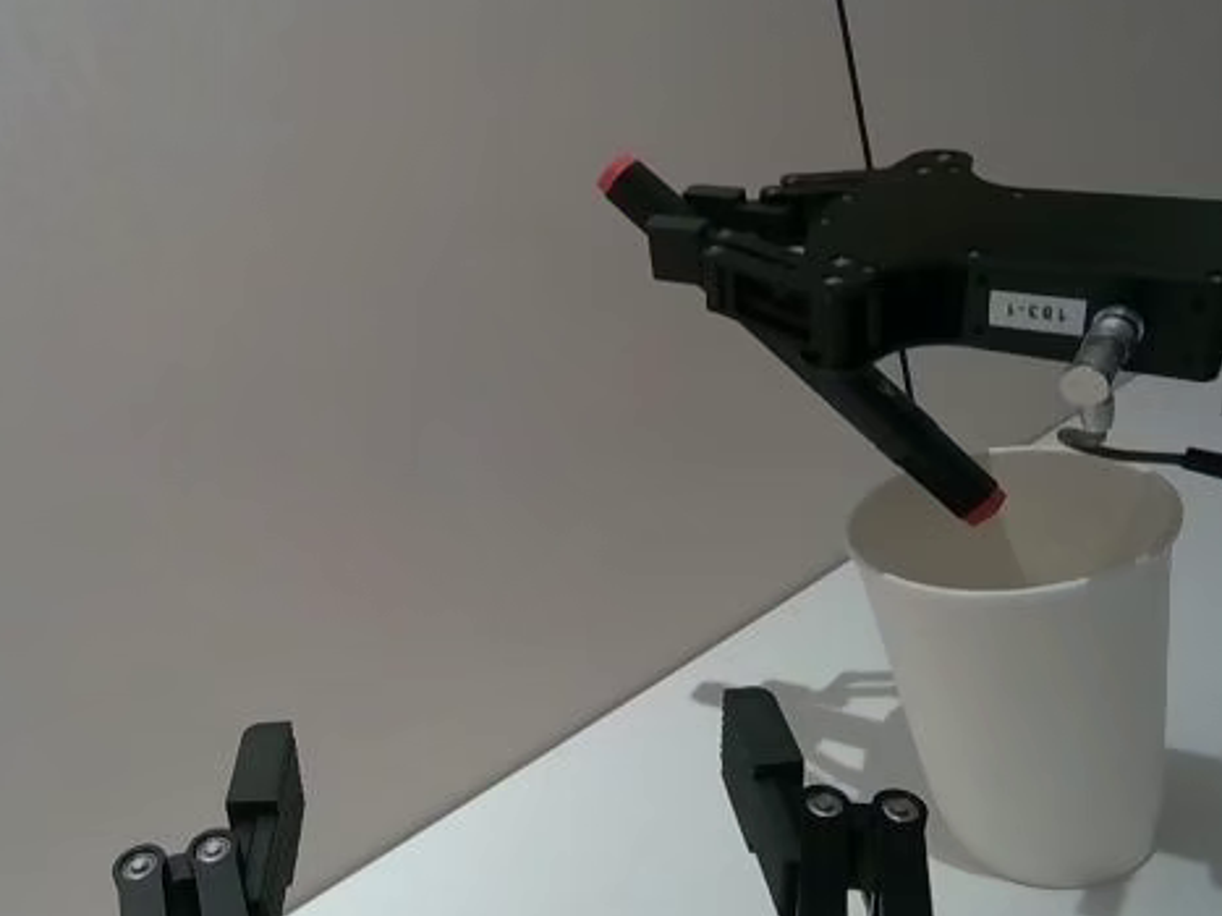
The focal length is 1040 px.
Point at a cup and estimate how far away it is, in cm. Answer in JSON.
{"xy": [1021, 621], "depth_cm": 26.0}
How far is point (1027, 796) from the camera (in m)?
0.286
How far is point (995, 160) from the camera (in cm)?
51.7
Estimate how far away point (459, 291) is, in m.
0.385
